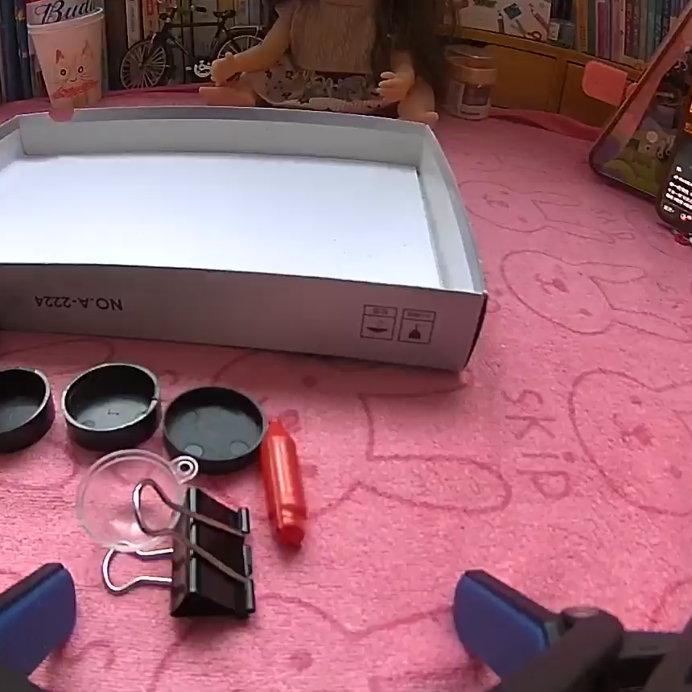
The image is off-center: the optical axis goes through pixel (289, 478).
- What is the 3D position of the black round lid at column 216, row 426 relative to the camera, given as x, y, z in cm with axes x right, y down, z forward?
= [-1.8, -0.2, 20.2]
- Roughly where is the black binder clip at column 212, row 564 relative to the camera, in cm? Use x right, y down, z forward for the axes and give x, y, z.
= [-1.5, 3.4, 15.4]
